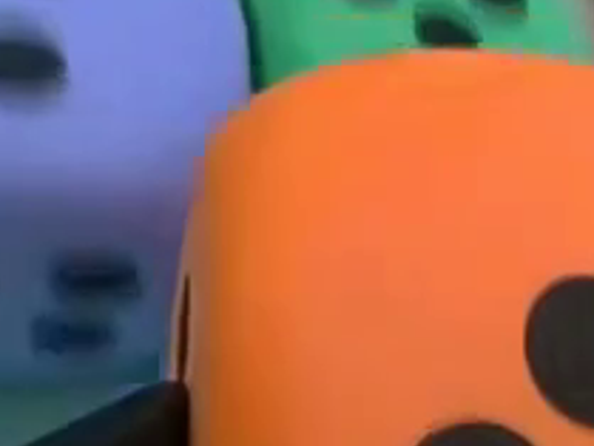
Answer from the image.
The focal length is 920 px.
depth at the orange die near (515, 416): 8.8cm
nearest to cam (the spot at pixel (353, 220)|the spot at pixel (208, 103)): The spot at pixel (353, 220)
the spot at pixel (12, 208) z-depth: 15.5cm
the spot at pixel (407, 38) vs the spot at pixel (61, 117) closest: The spot at pixel (61, 117)
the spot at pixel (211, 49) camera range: 17.5cm
